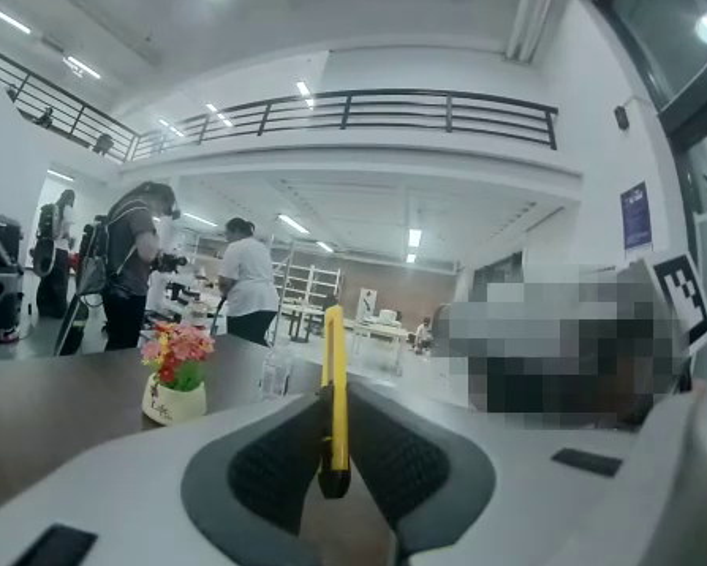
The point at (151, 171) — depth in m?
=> It's about 3.04 metres away.
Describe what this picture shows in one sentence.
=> A wide-angle view from a gripper shows a yellow tool between its dark jaws, a small flower pot on a dark table, and people standing in a large white room with a railed upper level, with part of the right side pixelated.
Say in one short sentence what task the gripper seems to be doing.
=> The gripper seems to be holding or handling a thin yellow tool above a table.
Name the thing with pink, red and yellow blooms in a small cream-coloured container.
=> A small pot of flowers
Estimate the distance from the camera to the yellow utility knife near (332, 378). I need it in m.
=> Roughly 0.11 metres.
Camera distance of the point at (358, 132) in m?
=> About 2.27 metres from the camera.
